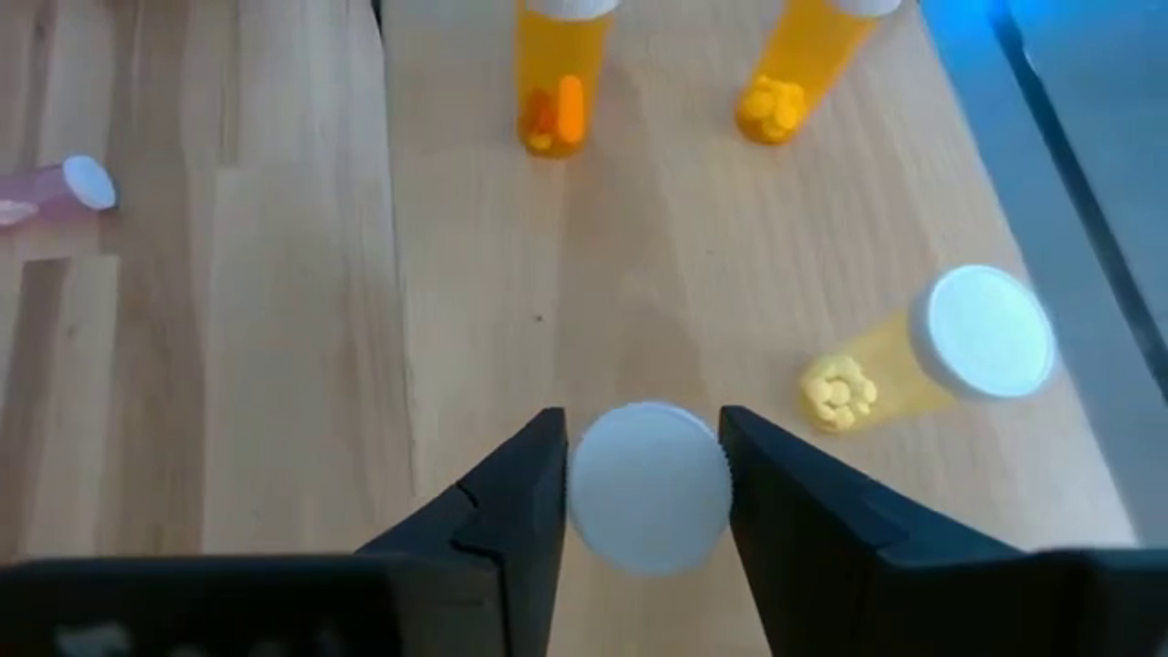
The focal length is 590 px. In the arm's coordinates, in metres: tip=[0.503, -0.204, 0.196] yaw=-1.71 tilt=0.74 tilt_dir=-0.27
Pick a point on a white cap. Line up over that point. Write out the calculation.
White cap: pixel (650, 468)
Where the gripper would land: (652, 429)
Error right in the picture ≈ -0.004 m
Error up in the picture ≈ -0.009 m
Picture right, in the arm's axes = (cos(yaw), sin(yaw)) = (cos(-1.71), sin(-1.71)) = (-0.139, -0.990)
Picture up, in the arm's axes = (-sin(yaw), cos(yaw)) = (0.990, -0.139)
Move = error right × picture right + error up × picture up = -0.004 × (-0.139, -0.990) + (-0.009) × (0.990, -0.139) = (-0.008, 0.005) m
New position = tip + move = (0.503, -0.204) + (-0.008, 0.005) = (0.495, -0.199) m
Length of the move = √((-0.008)² + 0.005²) = 0.009 m
Already lined up (within 0.02 m)? 0.009 < 0.02, so yes
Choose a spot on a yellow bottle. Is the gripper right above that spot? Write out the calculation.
Yellow bottle: pixel (561, 30)
Where the gripper would land: (652, 429)
Error right in the picture ≈ -0.019 m
Error up in the picture ≈ 0.092 m
Picture right, in the arm's axes = (cos(yaw), sin(yaw)) = (cos(-1.71), sin(-1.71)) = (-0.139, -0.990)
Picture up, in the arm's axes = (-sin(yaw), cos(yaw)) = (0.990, -0.139)
Move = error right × picture right + error up × picture up = -0.019 × (-0.139, -0.990) + 0.092 × (0.990, -0.139) = (0.094, 0.006) m
New position = tip + move = (0.503, -0.204) + (0.094, 0.006) = (0.597, -0.198) m
Length of the move = √(0.094² + 0.006²) = 0.094 m
Lined up (within 0.02 m)? 0.094 ≥ 0.02, so no
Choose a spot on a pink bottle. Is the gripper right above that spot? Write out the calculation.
Pink bottle: pixel (66, 190)
Where the gripper would land: (652, 429)
Error right in the picture ≈ -0.253 m
Error up in the picture ≈ 0.146 m
Picture right, in the arm's axes = (cos(yaw), sin(yaw)) = (cos(-1.71), sin(-1.71)) = (-0.139, -0.990)
Picture up, in the arm's axes = (-sin(yaw), cos(yaw)) = (0.990, -0.139)
Move = error right × picture right + error up × picture up = -0.253 × (-0.139, -0.990) + 0.146 × (0.990, -0.139) = (0.180, 0.230) m
New position = tip + move = (0.503, -0.204) + (0.180, 0.230) = (0.683, 0.026) m
Length of the move = √(0.180² + 0.230²) = 0.292 m
Lined up (within 0.02 m)? 0.292 ≥ 0.02, so no
